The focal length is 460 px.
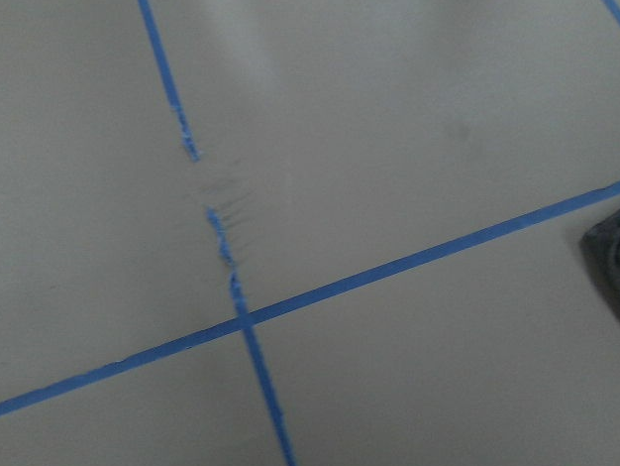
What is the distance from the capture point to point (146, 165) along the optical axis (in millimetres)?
403

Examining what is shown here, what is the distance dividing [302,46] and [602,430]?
0.39 m

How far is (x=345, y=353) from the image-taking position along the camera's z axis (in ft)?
1.14

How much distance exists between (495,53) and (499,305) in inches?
8.70

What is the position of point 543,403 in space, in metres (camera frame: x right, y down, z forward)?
(0.167, 0.122, 0.327)

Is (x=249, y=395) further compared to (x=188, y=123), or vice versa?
(x=188, y=123)

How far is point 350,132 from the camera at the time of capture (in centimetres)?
39.6

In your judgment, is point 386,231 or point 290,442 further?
point 386,231

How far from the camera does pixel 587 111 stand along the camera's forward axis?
1.254 feet

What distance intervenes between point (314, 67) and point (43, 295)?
11.91 inches

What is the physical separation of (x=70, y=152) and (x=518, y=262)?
0.39 m

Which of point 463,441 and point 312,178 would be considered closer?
point 463,441

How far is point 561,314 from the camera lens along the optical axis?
341 millimetres

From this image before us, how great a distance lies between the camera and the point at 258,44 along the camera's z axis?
1.398ft

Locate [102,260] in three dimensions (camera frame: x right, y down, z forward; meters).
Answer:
(-0.173, 0.023, 0.384)

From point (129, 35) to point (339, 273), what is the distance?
11.95 inches

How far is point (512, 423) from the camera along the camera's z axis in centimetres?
32.5

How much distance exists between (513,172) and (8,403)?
44.3cm

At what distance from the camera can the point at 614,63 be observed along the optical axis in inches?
15.41

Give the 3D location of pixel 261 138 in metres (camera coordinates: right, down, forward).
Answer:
(-0.042, -0.082, 0.401)

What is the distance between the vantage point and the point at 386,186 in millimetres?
380
